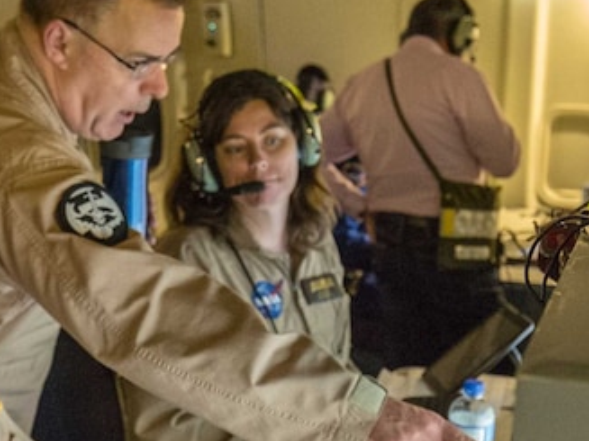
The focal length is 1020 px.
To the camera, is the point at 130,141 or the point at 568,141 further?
the point at 568,141

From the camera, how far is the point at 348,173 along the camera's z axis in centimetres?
433

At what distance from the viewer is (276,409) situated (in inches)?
55.6

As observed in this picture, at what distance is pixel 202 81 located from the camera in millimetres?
5031

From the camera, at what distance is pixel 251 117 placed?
89.0 inches

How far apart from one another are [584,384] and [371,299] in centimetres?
359

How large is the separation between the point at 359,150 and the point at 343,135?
0.36 feet

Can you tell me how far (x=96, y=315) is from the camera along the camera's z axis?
1.47 meters

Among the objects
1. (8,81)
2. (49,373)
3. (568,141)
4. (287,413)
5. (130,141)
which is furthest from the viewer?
(568,141)

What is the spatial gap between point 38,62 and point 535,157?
3156 millimetres

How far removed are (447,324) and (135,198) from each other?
3.81ft

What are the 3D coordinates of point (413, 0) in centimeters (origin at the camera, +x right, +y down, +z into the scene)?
(52, -95, 455)

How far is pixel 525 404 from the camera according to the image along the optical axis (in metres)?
0.59

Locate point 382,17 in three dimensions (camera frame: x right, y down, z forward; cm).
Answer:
(39, -90, 462)

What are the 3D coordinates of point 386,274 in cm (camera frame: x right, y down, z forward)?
(34, 20, 375)

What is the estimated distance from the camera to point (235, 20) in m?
4.85

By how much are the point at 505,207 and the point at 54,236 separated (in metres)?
3.46

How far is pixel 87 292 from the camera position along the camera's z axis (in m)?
1.46

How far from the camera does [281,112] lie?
7.55 ft

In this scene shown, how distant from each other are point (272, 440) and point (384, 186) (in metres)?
2.45

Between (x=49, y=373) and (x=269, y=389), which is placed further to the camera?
(x=49, y=373)

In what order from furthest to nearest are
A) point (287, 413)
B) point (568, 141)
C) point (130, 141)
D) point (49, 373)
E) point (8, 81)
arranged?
point (568, 141) → point (130, 141) → point (49, 373) → point (8, 81) → point (287, 413)
